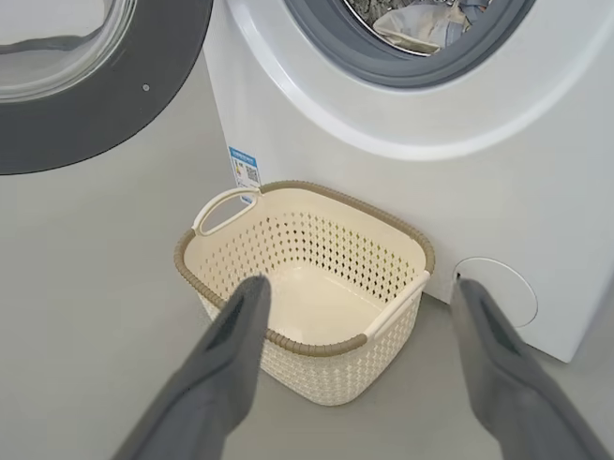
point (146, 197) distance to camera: 87.0 cm
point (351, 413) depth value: 49.9 cm
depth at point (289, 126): 59.9 cm
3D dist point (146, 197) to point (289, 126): 38.9 cm
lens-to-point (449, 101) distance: 43.9 cm
